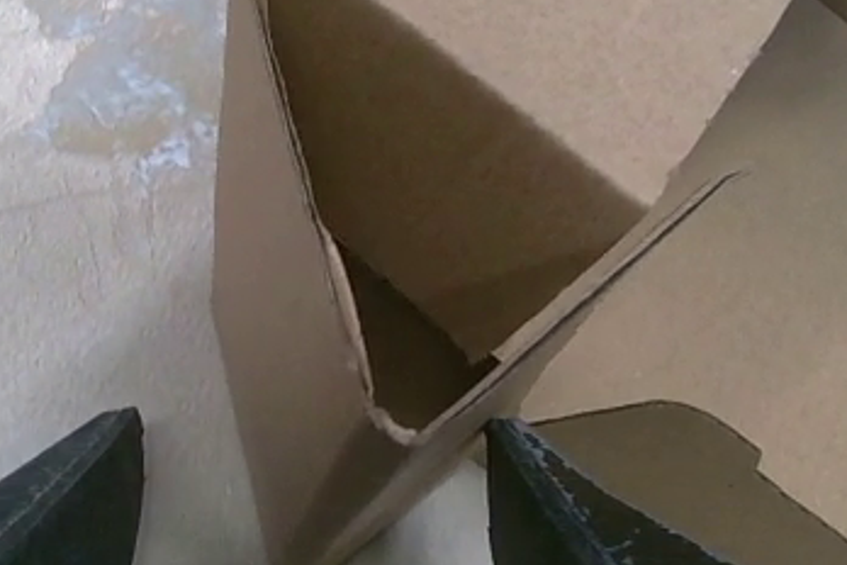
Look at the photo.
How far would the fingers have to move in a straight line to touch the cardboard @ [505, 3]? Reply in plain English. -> Straight-line range from the fingertips to the cardboard @ [505, 3]: 7.7 centimeters.
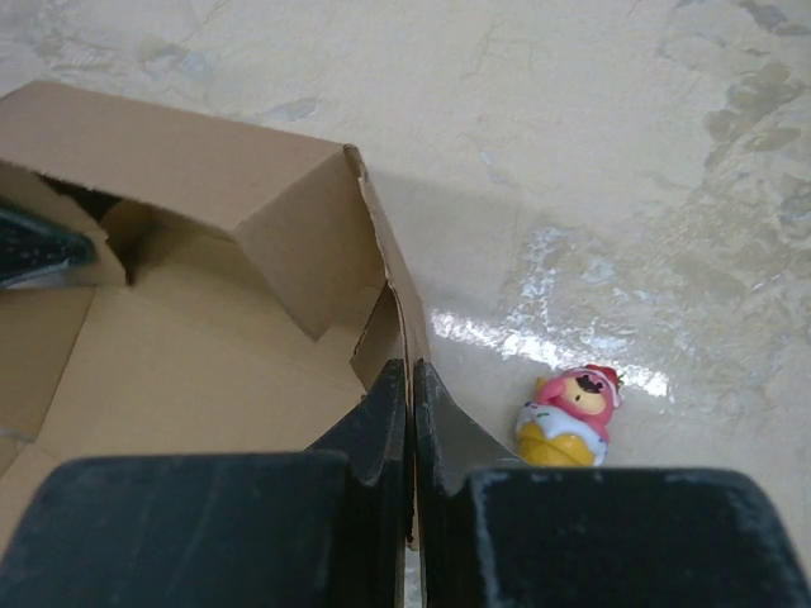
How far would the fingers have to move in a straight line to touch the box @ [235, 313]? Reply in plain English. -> Straight-line range from the fingertips to the box @ [235, 313]: 15.0 centimeters.
